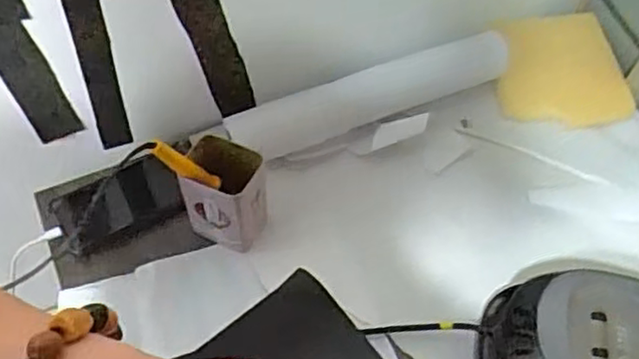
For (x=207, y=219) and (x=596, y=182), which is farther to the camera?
(x=596, y=182)

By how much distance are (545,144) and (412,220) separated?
0.198 meters

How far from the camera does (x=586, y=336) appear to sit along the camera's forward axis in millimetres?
593

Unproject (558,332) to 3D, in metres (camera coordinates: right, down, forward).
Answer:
(0.213, 0.137, 0.602)

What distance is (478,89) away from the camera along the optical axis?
836 mm

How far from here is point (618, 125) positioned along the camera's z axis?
825 millimetres

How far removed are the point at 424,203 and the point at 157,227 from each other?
30.0cm

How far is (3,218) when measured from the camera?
0.764 metres

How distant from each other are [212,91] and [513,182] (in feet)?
1.170

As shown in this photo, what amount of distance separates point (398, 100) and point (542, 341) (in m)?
0.342

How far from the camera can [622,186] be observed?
78.3 centimetres

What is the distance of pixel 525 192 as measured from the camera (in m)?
0.755

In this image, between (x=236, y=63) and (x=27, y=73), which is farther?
(x=236, y=63)

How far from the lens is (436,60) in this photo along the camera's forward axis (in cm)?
82.0

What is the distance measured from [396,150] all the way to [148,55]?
0.299 meters

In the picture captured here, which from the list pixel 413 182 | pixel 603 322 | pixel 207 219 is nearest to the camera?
pixel 603 322

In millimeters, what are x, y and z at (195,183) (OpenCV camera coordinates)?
(-120, 4, 653)

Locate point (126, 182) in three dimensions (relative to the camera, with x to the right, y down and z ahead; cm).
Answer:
(-22.0, 0.4, 77.1)

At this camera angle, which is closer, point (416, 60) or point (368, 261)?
point (368, 261)

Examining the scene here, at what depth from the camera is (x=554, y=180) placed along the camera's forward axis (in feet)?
2.531

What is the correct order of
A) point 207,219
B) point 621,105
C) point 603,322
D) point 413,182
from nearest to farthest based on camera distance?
point 603,322
point 207,219
point 413,182
point 621,105

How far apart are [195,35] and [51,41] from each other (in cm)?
14.5

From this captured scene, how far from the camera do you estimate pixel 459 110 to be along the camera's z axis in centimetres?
82.9
